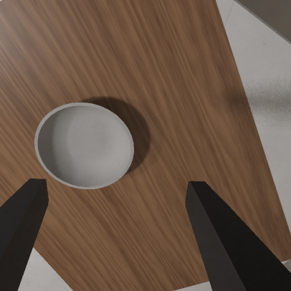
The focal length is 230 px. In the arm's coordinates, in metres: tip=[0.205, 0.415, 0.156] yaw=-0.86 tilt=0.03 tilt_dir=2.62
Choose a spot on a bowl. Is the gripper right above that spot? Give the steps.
Bowl: pixel (84, 145)
Going straight down, the gripper lands at: (122, 90)
Gap right in the picture ≈ -0.038 m
Gap up in the picture ≈ -0.058 m
Picture right, in the arm's axes = (cos(yaw), sin(yaw)) = (cos(-0.86), sin(-0.86)) = (0.652, -0.758)
Picture up, in the arm's axes = (-sin(yaw), cos(yaw)) = (0.758, 0.652)
Move = gap right * picture right + gap up * picture up = -0.038 * (0.652, -0.758) + (-0.058) * (0.758, 0.652) = (-0.069, -0.009) m
Goal = tip + move = (0.205, 0.415) + (-0.069, -0.009) = (0.136, 0.406) m
Distance to move = sqrt((-0.069)^2 + (-0.009)^2) = 0.070 m
Lined up (within 0.02 m)? 0.070 >= 0.02, so no
